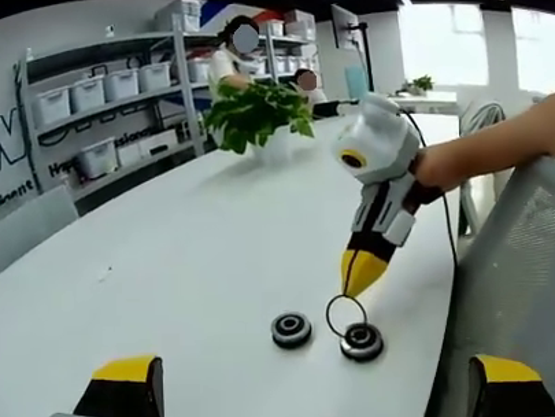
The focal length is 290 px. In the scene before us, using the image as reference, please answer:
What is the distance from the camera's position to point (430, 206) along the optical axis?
506mm

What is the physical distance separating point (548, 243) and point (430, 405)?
0.591 ft

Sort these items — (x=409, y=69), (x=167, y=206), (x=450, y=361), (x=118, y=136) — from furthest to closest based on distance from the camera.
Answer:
(x=409, y=69) → (x=118, y=136) → (x=167, y=206) → (x=450, y=361)

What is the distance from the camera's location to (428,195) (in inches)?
10.54

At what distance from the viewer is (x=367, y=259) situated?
25.4 cm

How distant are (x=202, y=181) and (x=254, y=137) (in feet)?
0.784

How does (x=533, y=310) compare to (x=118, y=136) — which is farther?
(x=118, y=136)

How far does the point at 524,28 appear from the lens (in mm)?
3033

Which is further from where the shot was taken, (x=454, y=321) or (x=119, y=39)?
(x=119, y=39)

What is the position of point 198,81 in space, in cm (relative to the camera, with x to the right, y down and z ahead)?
(-81.0, -122.5, 257.5)

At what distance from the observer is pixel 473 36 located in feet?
12.130

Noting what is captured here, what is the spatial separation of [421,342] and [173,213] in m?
0.676

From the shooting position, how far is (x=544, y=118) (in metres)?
0.210

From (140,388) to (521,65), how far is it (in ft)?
19.798

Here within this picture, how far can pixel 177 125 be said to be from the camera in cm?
282.3

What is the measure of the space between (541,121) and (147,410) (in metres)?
0.396

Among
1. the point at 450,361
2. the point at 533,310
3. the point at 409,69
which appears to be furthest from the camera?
the point at 409,69

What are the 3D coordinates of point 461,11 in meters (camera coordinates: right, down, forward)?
(3.116, -3.764, 3.628)

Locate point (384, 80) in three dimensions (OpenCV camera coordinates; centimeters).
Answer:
(196.7, -253.6, 497.9)

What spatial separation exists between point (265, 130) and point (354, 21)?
1.755 m

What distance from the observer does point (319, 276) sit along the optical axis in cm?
39.0

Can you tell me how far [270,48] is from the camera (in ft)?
11.089

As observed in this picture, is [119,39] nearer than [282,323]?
No
